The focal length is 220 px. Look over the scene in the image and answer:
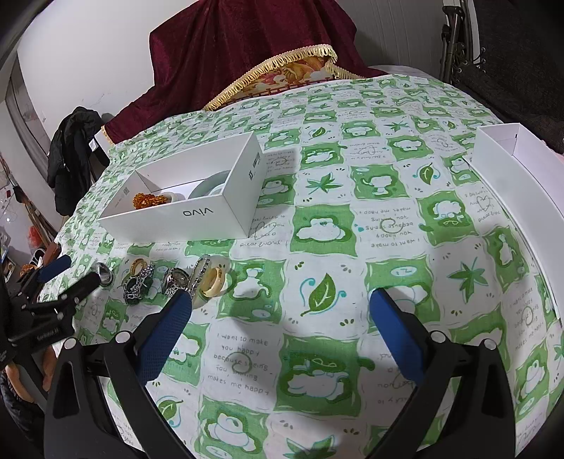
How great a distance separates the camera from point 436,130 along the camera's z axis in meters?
0.19

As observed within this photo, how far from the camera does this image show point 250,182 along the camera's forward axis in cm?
17.7

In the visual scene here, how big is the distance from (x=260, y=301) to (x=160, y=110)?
1.793ft

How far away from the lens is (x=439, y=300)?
94 millimetres

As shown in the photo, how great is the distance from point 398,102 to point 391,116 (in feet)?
0.24

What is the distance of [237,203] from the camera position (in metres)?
0.15

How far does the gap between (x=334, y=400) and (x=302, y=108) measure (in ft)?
1.17

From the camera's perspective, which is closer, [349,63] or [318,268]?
[318,268]

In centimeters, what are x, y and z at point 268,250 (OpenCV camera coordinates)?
(-0.9, 1.4, 15.1)

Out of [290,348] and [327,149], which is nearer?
[290,348]

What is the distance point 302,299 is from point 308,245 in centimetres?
3.8

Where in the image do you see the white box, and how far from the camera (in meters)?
(197, 219), 0.155 meters

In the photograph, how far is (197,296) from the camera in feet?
0.47

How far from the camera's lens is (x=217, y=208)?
143 millimetres

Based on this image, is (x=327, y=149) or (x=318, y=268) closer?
(x=318, y=268)

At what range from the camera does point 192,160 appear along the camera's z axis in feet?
0.73

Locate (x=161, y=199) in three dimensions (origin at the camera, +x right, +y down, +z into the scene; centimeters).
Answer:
(-13.7, -3.6, 22.2)

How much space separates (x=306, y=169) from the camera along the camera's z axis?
19.9cm
